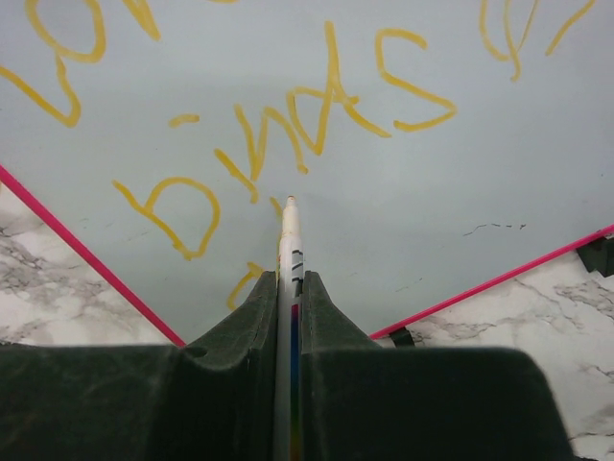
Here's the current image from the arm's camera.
range to the point at (552, 127): 21 centimetres
nearest pick (the point at (385, 131), the point at (397, 218)): the point at (385, 131)
the point at (342, 152) distance from lens: 19 centimetres
viewer distance to the point at (243, 385): 7 centimetres
the point at (312, 71) vs the point at (339, 218) closest: the point at (312, 71)
true distance the point at (552, 127) to the point at (385, 131): 10 centimetres
